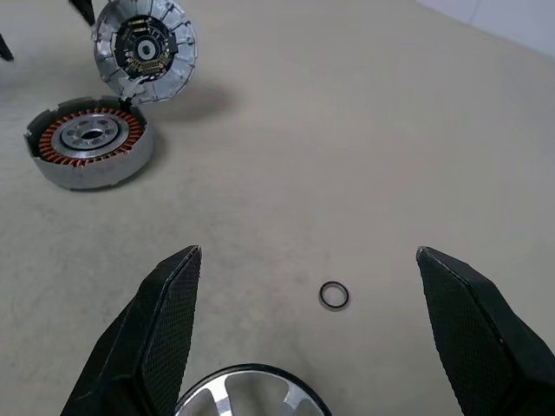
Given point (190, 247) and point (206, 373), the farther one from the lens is point (206, 373).
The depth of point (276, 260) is eighteen centimetres.
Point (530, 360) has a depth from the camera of six centimetres.
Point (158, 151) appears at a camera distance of twenty-three centimetres.
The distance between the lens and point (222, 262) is seventeen centimetres.
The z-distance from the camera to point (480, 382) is seven centimetres.
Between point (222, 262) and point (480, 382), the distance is twelve centimetres.
